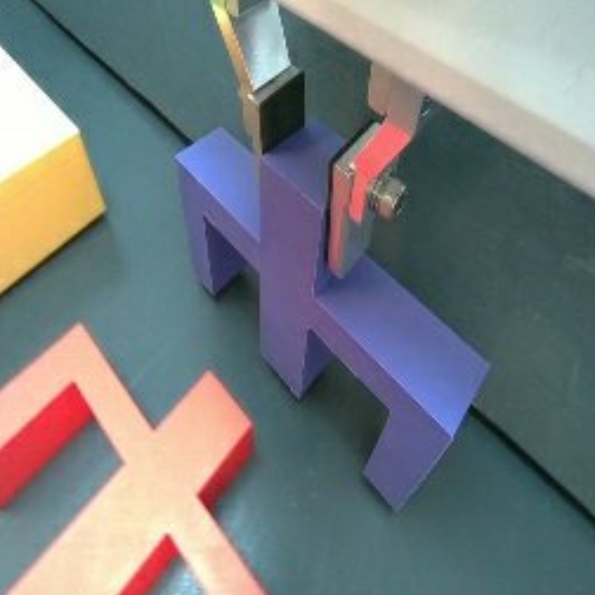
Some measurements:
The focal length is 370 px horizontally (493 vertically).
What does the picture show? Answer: A metal gripper holds a purple branching block above a dark surface, with a red branching block and a yellow block with a pale top nearby.
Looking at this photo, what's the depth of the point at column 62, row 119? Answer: 8.6 in.
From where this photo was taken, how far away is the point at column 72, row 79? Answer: 12.9 in.
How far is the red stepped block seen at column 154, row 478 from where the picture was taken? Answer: 6.1 in.
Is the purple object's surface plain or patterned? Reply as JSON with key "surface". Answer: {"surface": "plain"}
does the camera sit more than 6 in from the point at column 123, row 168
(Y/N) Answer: Y.
